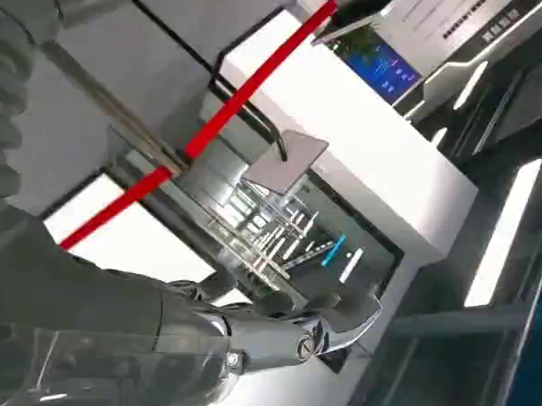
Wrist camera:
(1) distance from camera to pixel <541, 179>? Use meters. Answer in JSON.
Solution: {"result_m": 2.729}
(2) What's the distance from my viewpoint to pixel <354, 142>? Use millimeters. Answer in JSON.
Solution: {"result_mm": 3391}
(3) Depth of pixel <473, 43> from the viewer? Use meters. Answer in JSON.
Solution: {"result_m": 5.810}
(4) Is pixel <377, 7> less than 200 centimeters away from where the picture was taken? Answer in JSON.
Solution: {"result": true}
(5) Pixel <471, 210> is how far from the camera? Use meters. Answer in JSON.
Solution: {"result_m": 3.432}
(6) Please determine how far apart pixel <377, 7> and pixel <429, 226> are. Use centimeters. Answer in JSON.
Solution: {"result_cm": 257.2}
